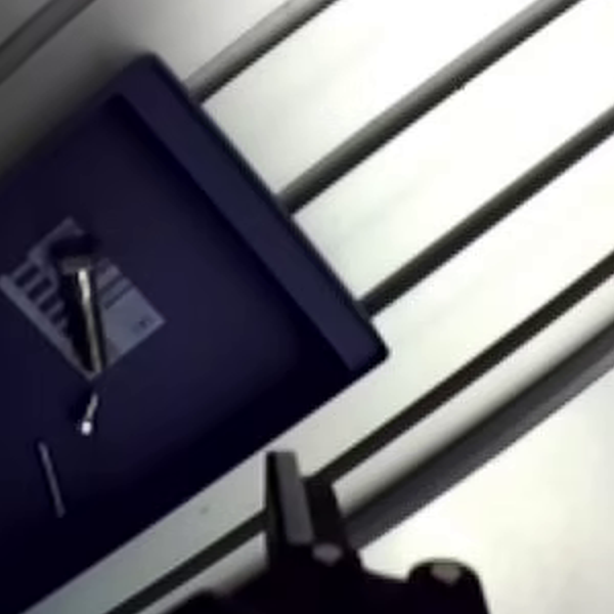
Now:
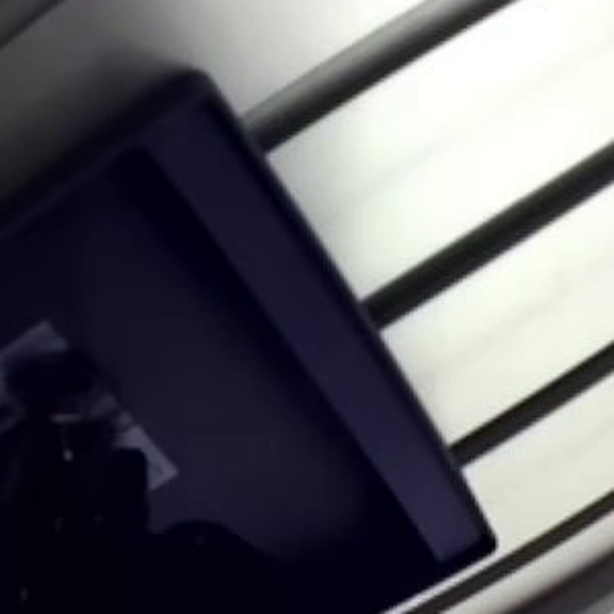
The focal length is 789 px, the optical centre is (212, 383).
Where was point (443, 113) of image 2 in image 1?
[312, 67]
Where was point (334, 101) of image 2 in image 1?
[242, 67]
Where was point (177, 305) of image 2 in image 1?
[153, 202]
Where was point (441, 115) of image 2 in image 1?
[311, 68]
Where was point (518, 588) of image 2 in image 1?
[442, 426]
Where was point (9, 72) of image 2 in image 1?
[40, 66]
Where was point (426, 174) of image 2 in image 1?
[307, 107]
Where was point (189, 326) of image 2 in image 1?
[162, 215]
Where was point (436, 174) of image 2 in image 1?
[314, 107]
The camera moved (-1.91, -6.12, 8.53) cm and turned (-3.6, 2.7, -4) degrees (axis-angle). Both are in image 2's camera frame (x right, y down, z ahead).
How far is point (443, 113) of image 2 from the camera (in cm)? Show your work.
In image 1: (312, 67)
Lens distortion: too large to triangulate
Estimated depth ≈ 15.5 cm
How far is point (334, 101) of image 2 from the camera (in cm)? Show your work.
In image 1: (242, 67)
Lens distortion: too large to triangulate
Estimated depth ≈ 15.5 cm
